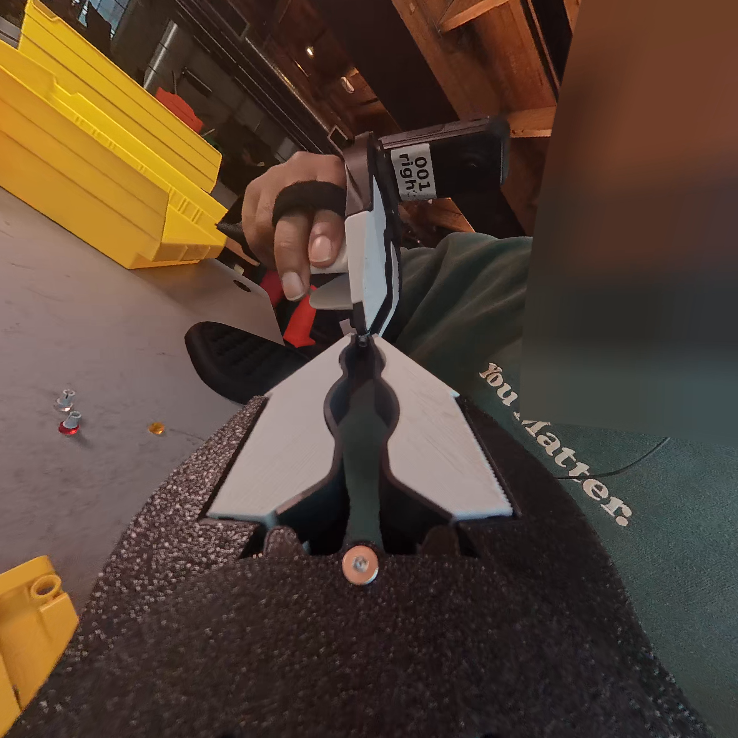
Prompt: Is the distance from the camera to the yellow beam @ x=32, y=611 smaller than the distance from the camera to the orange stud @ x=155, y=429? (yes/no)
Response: Yes.

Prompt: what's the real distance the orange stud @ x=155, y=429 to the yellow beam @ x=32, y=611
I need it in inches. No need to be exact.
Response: 4 in.

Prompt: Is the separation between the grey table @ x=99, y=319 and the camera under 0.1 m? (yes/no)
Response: No.

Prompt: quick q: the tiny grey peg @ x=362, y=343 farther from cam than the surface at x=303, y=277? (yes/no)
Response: No.

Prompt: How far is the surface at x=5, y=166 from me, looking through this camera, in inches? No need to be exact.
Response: 12 in.

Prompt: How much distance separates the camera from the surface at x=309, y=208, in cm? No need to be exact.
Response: 18 cm.

